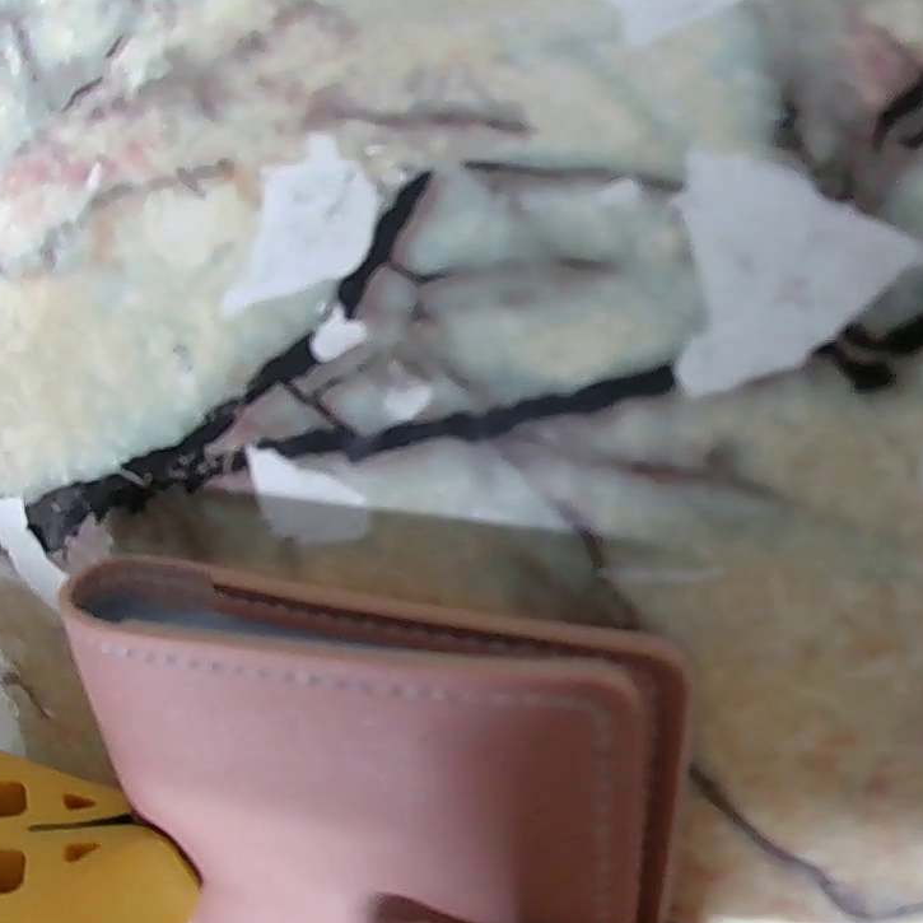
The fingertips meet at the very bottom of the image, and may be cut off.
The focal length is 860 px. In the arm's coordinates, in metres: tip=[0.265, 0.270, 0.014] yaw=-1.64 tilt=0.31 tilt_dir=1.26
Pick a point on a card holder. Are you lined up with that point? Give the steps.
Card holder: at (387, 782)
Spot straight below the gripper: (551, 917)
Offset right in the picture ≈ -0.017 m
Offset up in the picture ≈ 0.019 m
Picture right, in the arm's axes = (cos(yaw), sin(yaw)) = (cos(-1.64), sin(-1.64)) = (-0.069, -0.998)
Picture up, in the arm's axes = (-sin(yaw), cos(yaw)) = (0.998, -0.069)
Move = offset right · picture right + offset up · picture up = -0.017 · (-0.069, -0.998) + 0.019 · (0.998, -0.069) = (0.020, 0.016) m
New position = tip + move = (0.265, 0.270) + (0.020, 0.016) = (0.285, 0.286) m
Length of the move = √(0.020² + 0.016²) = 0.026 m
Lined up (within 0.02 m)? 0.026 ≥ 0.02, so no
